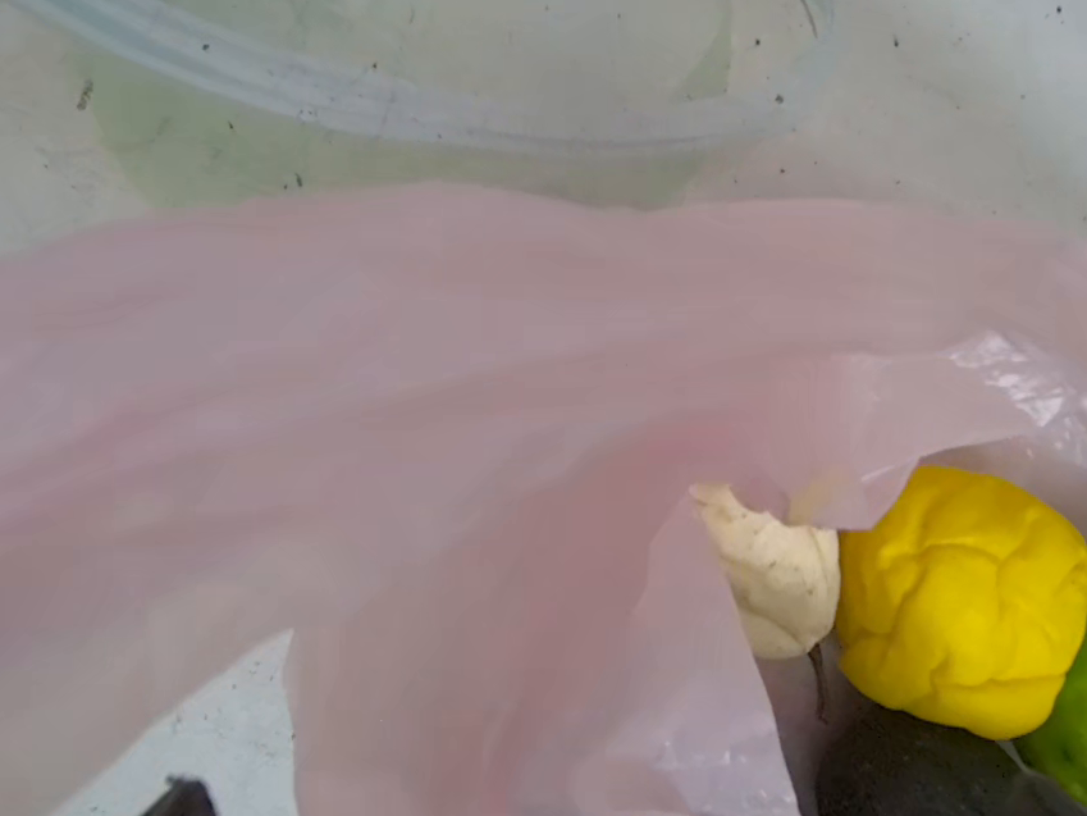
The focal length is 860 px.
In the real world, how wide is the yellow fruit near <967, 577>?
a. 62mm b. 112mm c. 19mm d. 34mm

a

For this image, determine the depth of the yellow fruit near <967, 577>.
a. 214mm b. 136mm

a

